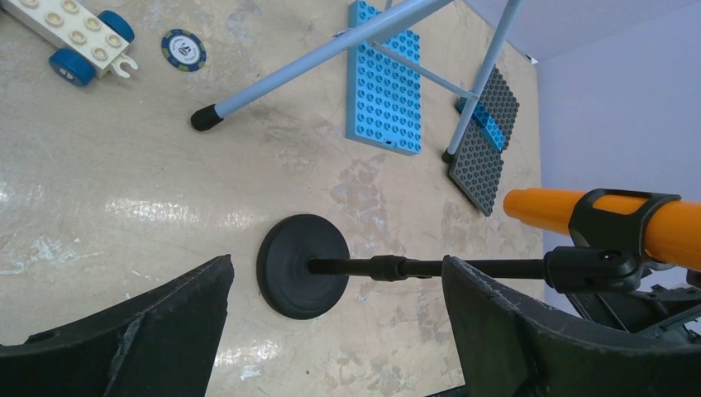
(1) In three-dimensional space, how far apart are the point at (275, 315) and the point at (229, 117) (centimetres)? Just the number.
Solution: 21.0
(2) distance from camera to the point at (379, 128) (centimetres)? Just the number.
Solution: 47.3
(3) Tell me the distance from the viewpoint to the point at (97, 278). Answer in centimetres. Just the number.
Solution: 27.7
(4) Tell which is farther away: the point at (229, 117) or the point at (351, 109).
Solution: point at (351, 109)
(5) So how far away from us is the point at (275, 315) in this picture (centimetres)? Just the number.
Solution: 37.3
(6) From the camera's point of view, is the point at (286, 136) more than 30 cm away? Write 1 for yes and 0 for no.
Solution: 1
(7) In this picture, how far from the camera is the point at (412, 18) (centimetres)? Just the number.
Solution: 38.8
